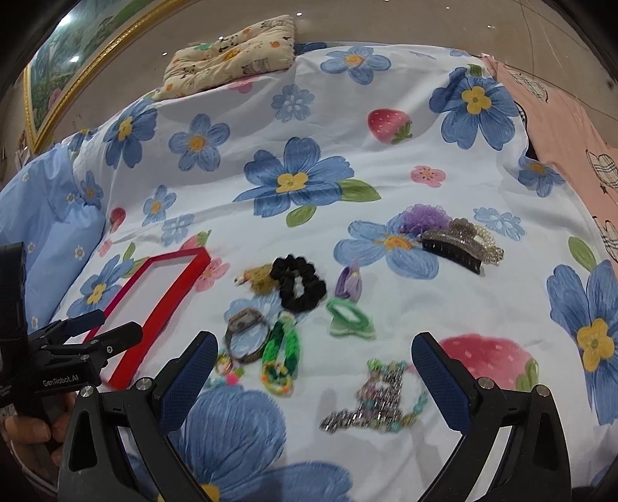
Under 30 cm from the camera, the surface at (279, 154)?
no
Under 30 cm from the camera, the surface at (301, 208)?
no
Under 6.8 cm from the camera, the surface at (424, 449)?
no
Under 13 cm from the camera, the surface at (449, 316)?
no
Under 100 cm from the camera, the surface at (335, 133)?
yes
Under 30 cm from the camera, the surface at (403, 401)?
yes
